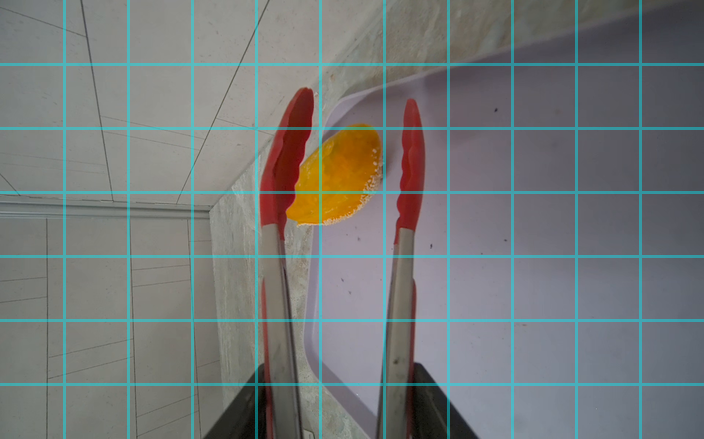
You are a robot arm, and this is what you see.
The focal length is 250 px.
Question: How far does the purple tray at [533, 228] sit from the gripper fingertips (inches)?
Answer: Roughly 4.8 inches.

